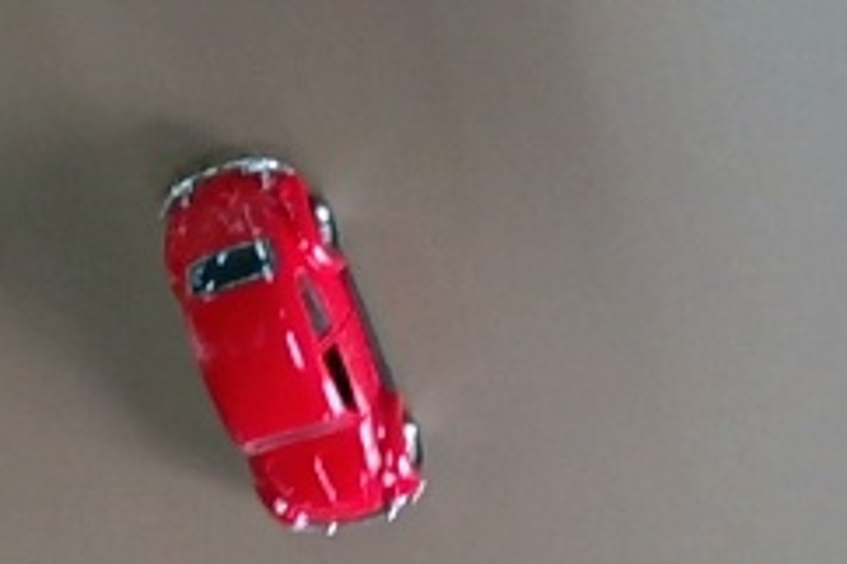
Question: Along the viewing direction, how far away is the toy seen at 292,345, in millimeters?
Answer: 350 mm

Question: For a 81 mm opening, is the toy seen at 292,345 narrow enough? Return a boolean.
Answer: True

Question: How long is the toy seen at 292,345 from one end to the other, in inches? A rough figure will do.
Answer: 4 in

